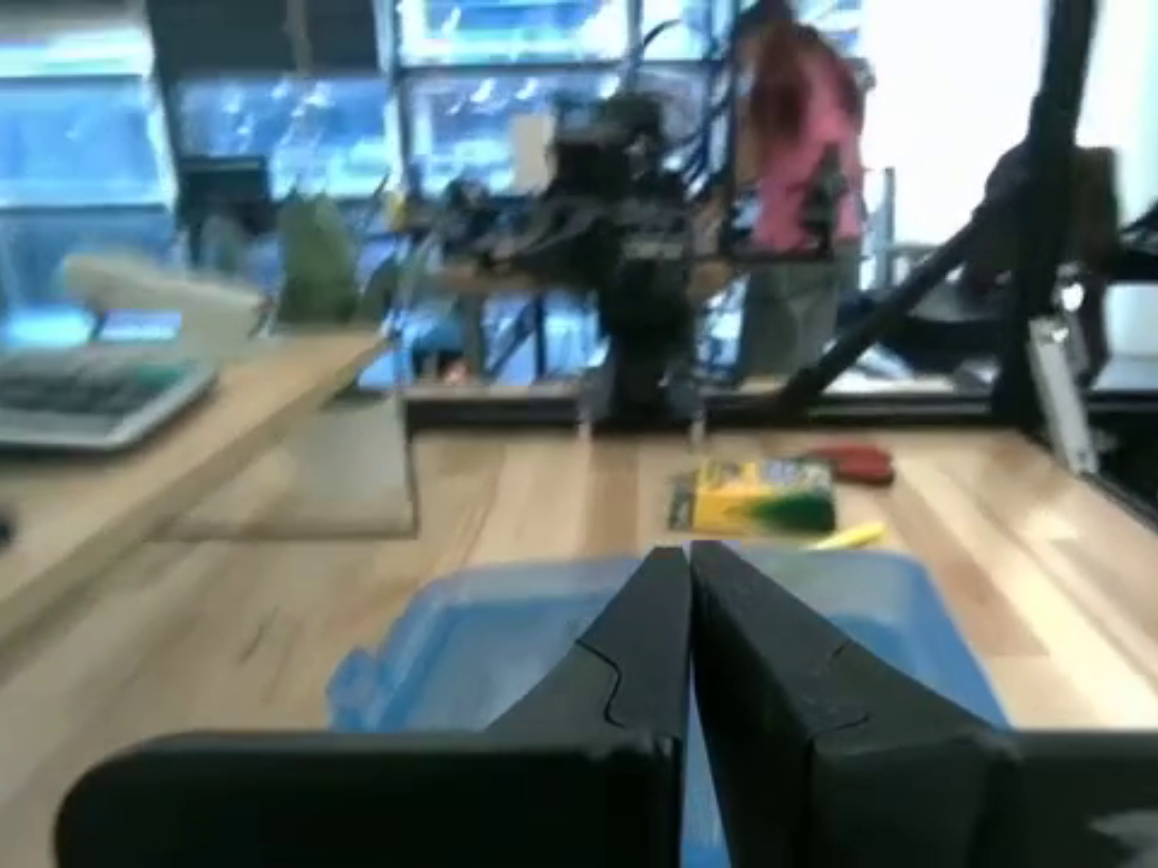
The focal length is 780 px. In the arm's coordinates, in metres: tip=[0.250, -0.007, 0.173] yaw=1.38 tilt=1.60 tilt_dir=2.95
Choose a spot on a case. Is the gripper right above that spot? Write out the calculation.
Case: pixel (534, 652)
Going straight down, the gripper lands: below the image
Error right in the image ≈ -0.051 m
Error up in the image ≈ 0.268 m
Image right, in the arm's axes = (cos(yaw), sin(yaw)) = (cos(1.38), sin(1.38)) = (0.190, 0.982)
Image up, in the arm's axes = (-sin(yaw), cos(yaw)) = (-0.982, 0.190)
Move = error right × image right + error up × image up = -0.051 × (0.190, 0.982) + 0.268 × (-0.982, 0.190) = (-0.273, 0.001) m
Target = tip + move = (0.250, -0.007) + (-0.273, 0.001) = (-0.023, -0.006) m
Length of the move = √((-0.273)² + 0.001²) = 0.273 m
Lined up (within 0.02 m)? 0.273 ≥ 0.02, so no
